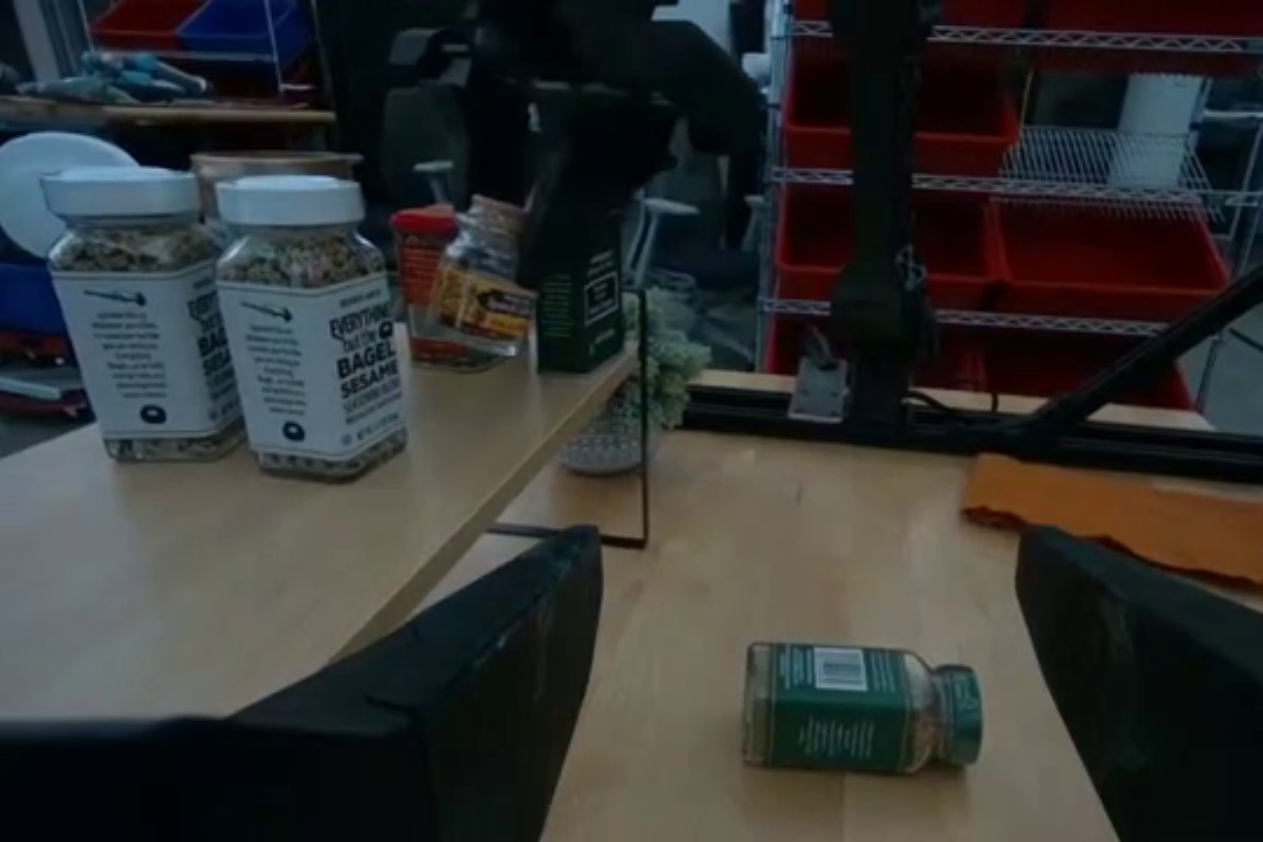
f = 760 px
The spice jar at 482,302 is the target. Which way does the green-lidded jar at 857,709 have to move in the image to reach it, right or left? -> left
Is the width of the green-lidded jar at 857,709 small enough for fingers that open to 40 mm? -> No.
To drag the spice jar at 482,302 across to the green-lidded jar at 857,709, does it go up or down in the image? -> down
